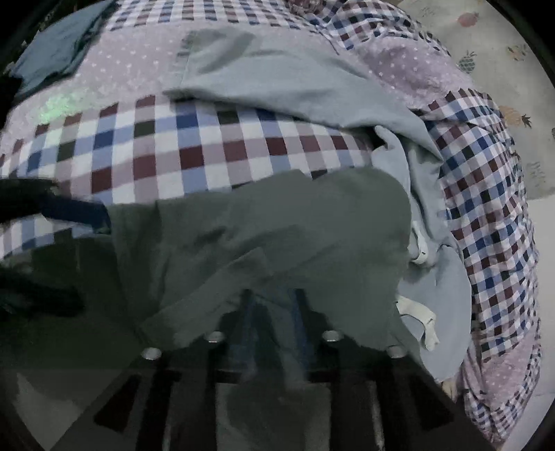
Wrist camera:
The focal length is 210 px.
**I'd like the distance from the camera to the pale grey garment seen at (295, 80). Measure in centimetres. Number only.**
24.7

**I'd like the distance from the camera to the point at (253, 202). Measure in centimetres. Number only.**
14.9

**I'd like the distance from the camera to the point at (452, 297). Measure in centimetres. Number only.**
22.5

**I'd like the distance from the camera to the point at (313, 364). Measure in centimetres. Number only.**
6.5

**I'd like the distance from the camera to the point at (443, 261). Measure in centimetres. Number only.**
26.0

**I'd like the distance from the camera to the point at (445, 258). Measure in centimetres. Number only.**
26.3

